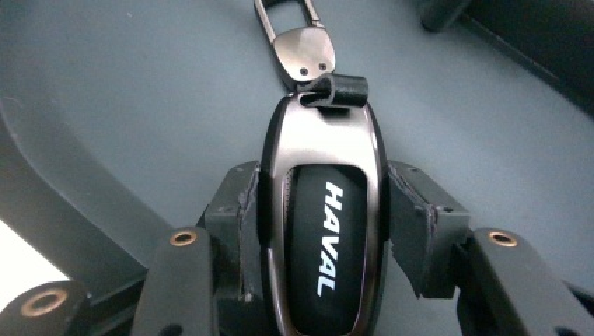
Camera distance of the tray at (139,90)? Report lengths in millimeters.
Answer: ~117 millimeters
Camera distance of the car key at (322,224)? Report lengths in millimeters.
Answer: ~85 millimeters
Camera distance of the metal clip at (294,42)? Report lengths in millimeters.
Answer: ~115 millimeters
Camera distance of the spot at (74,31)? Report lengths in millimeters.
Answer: ~119 millimeters
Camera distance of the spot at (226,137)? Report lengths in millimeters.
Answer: ~115 millimeters
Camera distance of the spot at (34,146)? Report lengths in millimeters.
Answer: ~115 millimeters
